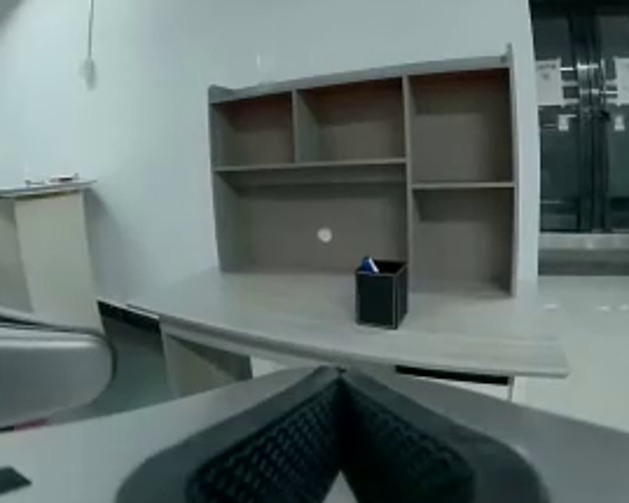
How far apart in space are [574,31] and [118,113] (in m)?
3.859

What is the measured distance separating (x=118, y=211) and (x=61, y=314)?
525 millimetres

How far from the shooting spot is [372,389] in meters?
0.099

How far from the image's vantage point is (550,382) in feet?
4.756

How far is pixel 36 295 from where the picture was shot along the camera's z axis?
4.218ft

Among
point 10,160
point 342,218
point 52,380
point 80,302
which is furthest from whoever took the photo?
point 10,160

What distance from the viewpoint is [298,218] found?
3.658ft

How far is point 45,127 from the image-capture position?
1.781 metres

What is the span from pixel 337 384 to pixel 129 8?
1.853 meters

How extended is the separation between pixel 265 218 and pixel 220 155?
0.821 feet

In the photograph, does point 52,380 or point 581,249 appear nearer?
point 52,380

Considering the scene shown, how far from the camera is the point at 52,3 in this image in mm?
1592

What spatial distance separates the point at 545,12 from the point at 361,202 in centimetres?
338.3

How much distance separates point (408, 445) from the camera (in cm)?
8.2

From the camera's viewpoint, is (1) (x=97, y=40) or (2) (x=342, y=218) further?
(1) (x=97, y=40)

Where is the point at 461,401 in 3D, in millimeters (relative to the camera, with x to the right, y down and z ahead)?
(37, 39, 85)

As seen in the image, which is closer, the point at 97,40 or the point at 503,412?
the point at 503,412

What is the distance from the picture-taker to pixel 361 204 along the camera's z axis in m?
1.018

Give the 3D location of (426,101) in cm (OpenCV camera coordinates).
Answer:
(30.0, -39.7, 86.0)

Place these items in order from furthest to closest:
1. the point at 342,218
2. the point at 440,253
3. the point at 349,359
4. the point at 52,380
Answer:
the point at 342,218 → the point at 440,253 → the point at 349,359 → the point at 52,380

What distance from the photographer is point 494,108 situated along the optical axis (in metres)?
0.787

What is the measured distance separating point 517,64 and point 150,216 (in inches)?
57.60

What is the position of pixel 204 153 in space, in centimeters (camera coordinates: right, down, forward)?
(-41.0, -35.4, 124.5)
